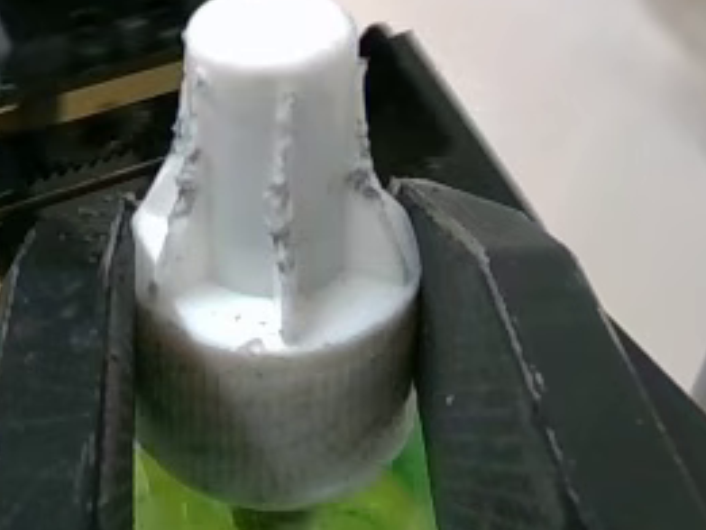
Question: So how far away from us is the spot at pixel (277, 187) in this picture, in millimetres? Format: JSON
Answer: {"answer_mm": 81}

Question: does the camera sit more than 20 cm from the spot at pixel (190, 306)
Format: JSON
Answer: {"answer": false}

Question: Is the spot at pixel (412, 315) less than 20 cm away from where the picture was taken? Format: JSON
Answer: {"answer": true}

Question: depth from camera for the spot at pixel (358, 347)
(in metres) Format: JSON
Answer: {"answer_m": 0.086}

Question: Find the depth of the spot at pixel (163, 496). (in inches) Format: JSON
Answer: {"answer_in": 3.9}

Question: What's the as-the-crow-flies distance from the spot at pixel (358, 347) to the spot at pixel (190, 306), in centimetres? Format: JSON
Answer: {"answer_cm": 1.4}

